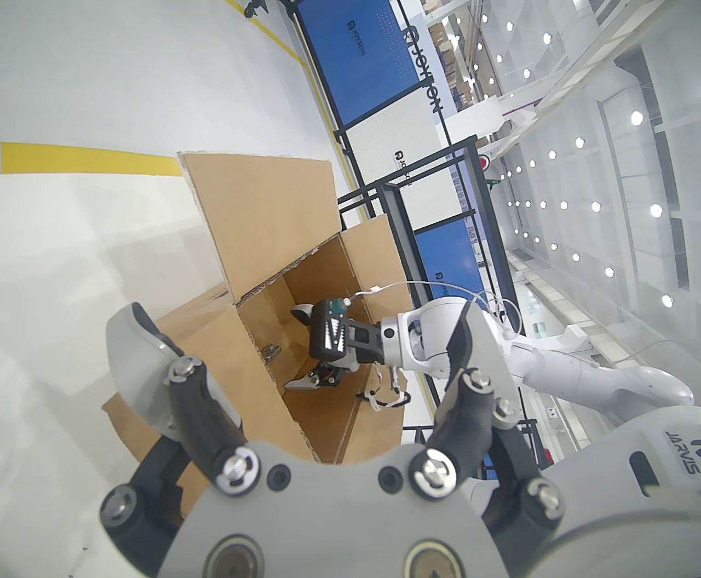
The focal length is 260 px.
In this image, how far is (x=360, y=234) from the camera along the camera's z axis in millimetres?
484

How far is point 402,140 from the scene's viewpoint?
109.68 inches

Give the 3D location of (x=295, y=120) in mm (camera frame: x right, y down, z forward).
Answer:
(-355, -1543, 2294)

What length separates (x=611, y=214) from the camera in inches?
148.36

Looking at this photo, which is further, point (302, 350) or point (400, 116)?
point (400, 116)

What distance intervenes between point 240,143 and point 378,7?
2.43m

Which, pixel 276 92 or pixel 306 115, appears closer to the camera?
pixel 276 92

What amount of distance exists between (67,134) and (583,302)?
6748mm

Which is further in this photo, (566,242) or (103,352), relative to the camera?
(566,242)

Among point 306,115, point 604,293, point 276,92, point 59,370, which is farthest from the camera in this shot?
point 604,293

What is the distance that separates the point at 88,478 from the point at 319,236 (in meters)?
0.36

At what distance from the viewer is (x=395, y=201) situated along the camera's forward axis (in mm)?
1151

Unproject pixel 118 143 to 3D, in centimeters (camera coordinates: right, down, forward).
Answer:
(-82.5, -57.0, 93.7)

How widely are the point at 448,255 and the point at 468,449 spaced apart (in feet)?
10.34

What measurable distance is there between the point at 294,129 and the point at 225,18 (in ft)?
2.87

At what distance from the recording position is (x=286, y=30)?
8.705 ft

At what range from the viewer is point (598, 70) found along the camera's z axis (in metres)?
3.11

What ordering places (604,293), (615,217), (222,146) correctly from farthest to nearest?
(604,293)
(615,217)
(222,146)

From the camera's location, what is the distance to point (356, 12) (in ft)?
8.46

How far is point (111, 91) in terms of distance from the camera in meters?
0.95

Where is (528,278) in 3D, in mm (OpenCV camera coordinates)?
(4199, -333, 5548)

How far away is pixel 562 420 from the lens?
383.3cm

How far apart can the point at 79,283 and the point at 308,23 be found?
404.4cm
